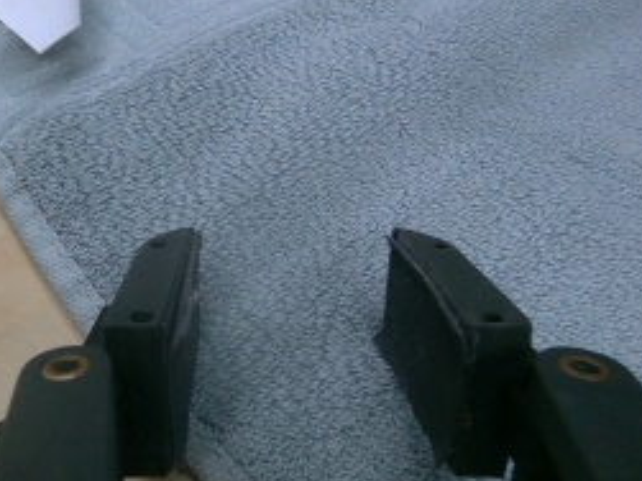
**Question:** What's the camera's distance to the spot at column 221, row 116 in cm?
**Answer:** 13.7

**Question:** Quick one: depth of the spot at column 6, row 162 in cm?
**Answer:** 12.3

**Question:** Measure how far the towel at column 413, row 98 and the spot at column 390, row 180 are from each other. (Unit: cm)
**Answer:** 3.7

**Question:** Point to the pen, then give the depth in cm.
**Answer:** not in frame

